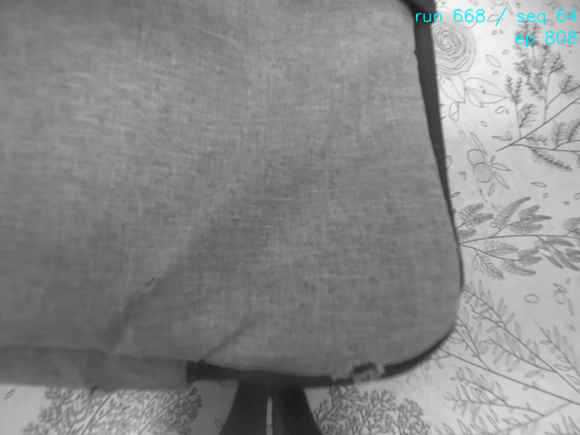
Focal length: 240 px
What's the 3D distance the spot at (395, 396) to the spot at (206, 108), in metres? The spot at (395, 396) and the spot at (206, 108) are 0.129 metres apart.
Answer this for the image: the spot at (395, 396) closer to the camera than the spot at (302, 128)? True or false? False.
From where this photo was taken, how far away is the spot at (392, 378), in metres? The distance between the lens and the spot at (392, 378) is 0.108 metres.
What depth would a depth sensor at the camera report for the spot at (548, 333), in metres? Seen from the camera, the spot at (548, 333) lies at a depth of 0.128 metres.
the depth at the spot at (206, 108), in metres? The z-distance from the camera to the spot at (206, 108) is 0.074 metres.
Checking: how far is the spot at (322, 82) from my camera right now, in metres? Looking through the camera, the spot at (322, 82) is about 0.089 metres away.
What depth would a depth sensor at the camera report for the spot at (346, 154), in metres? The depth of the spot at (346, 154) is 0.091 metres.
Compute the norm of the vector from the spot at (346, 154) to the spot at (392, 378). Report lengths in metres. The direct distance between the spot at (346, 154) and the spot at (392, 378) works out to 0.089 metres.
